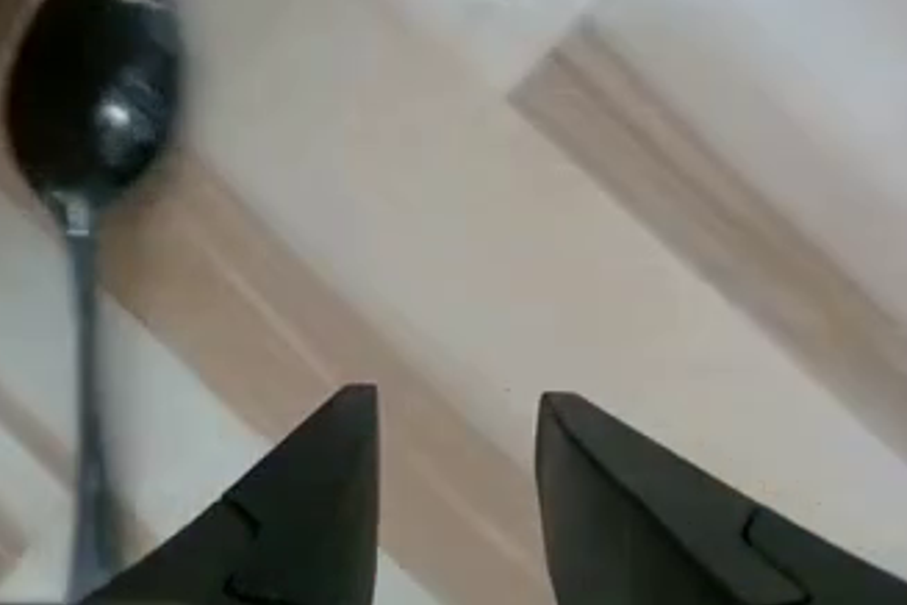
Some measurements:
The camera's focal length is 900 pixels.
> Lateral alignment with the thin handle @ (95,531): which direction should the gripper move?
left
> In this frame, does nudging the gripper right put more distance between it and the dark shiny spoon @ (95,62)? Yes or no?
yes
